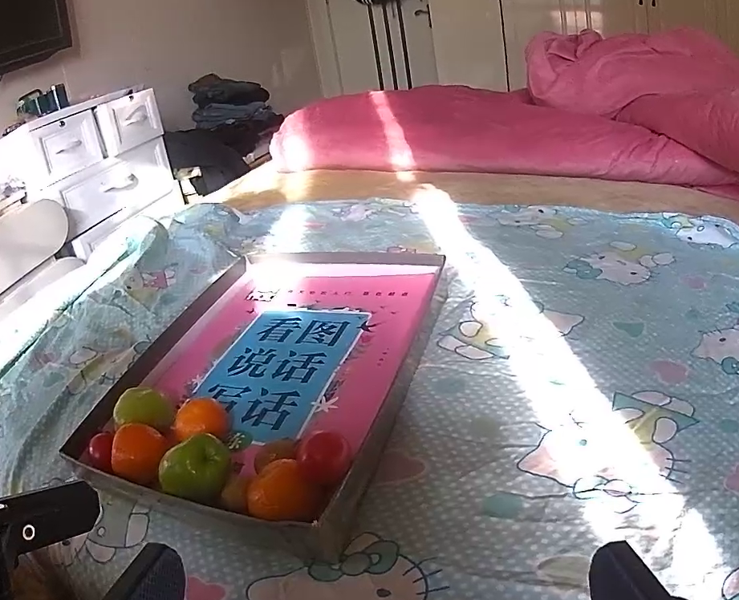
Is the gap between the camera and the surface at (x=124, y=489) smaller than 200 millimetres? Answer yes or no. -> no
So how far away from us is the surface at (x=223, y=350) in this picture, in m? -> The z-distance from the camera to the surface at (x=223, y=350) is 0.429 metres.
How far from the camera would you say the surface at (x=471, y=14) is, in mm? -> The surface at (x=471, y=14) appears at a camera distance of 2397 millimetres.
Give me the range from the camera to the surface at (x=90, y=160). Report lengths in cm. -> Looking through the camera, the surface at (x=90, y=160) is about 139.7 centimetres away.
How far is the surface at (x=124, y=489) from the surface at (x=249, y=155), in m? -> The actual distance between the surface at (x=124, y=489) and the surface at (x=249, y=155) is close to 1.955 metres.
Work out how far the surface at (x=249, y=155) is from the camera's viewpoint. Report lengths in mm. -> The surface at (x=249, y=155) is at a depth of 2044 millimetres.
